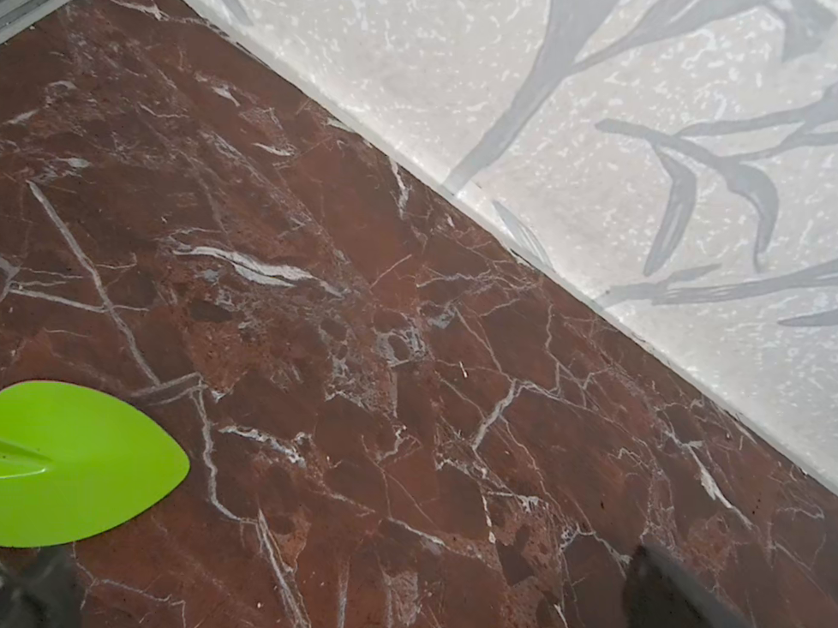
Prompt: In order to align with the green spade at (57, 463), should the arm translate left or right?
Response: Left

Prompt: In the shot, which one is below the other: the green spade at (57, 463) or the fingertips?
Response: The fingertips

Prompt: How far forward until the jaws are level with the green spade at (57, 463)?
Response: About 14.6 cm

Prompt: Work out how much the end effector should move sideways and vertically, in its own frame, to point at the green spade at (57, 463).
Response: Left: 13.8 cm; down: 12.2 cm

